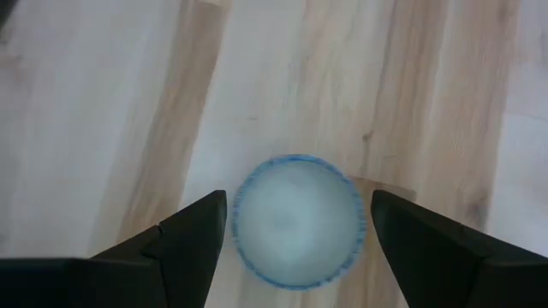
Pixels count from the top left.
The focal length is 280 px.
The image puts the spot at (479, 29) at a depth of 17.2 cm.
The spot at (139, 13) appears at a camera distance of 15.9 cm.
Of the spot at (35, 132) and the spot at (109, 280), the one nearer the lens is the spot at (109, 280).
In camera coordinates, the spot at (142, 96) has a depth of 14.9 cm.
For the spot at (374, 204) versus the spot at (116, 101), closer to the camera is the spot at (374, 204).
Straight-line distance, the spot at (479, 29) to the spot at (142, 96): 20.6 cm.
